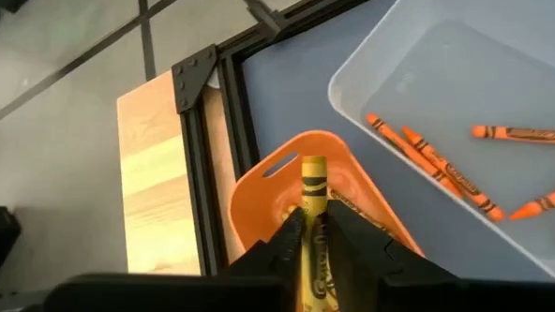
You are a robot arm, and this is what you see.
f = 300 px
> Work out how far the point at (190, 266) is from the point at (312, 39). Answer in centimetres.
Around 26.0 centimetres, point to point.
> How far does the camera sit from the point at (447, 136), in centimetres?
That's 23.1 centimetres.
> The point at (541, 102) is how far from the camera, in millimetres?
Roughly 210 millimetres.
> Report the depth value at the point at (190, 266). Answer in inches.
It's about 12.3 inches away.
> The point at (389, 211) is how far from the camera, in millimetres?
The point at (389, 211) sits about 204 millimetres away.
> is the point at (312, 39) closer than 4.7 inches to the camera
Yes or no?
no
